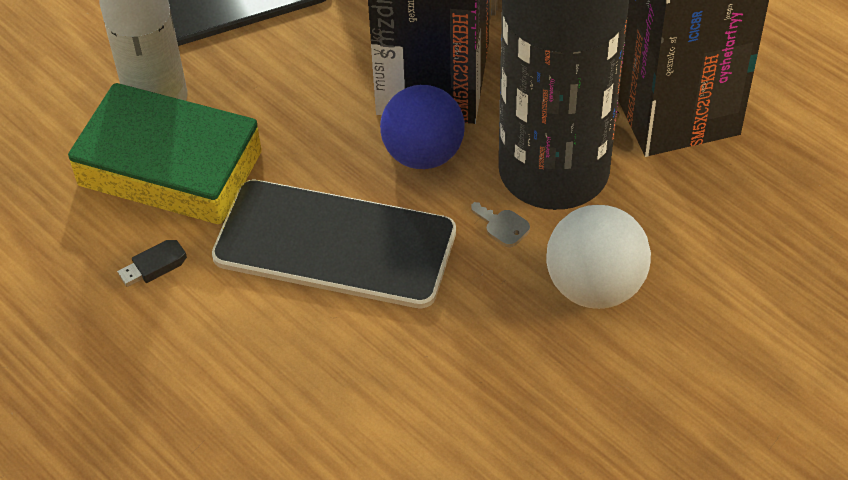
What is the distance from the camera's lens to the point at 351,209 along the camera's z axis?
1.04 meters

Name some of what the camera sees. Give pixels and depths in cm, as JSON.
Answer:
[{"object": "plug", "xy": [153, 262], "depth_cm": 101.3}, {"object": "phone", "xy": [335, 243], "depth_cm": 101.9}]

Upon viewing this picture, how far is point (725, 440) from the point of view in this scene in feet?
3.06

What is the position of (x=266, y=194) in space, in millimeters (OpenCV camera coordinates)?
(-105, -30, 1045)

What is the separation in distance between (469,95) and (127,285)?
0.26 m

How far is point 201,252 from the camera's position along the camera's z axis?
102.7 cm

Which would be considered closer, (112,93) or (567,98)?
(567,98)

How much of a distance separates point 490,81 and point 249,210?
20.3 centimetres

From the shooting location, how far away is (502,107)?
1003 millimetres

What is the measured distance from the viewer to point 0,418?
95.4 cm

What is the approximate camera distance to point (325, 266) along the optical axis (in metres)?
1.01

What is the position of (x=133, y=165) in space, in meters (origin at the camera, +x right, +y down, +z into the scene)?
(-0.192, -0.049, 1.031)

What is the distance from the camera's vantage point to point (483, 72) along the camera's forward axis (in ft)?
3.65

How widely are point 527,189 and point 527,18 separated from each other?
15.5 cm

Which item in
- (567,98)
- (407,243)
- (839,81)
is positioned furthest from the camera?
(839,81)

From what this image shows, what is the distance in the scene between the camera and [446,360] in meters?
0.97

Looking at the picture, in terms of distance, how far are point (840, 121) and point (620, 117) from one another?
0.15 metres
